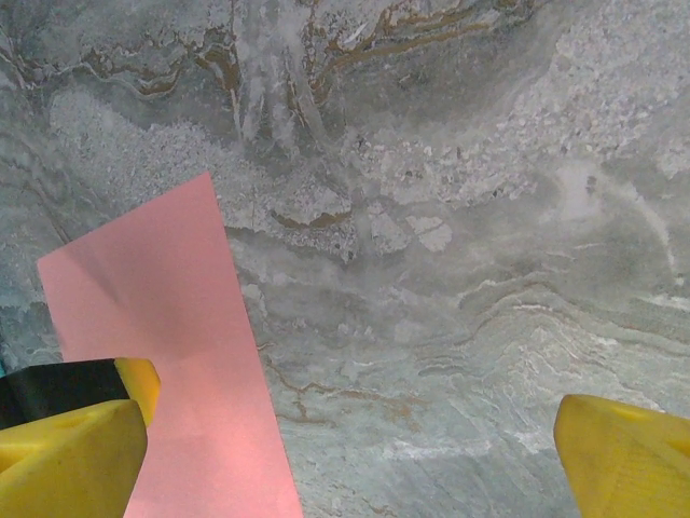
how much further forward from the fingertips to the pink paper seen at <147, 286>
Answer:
Around 140 millimetres.
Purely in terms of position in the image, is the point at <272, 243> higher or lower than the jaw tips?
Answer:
Higher.
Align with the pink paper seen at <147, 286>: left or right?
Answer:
Left.
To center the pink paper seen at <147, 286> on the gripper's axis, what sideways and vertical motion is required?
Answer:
Left: 114 millimetres, down: 44 millimetres.
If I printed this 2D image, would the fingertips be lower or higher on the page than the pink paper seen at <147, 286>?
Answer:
Lower.
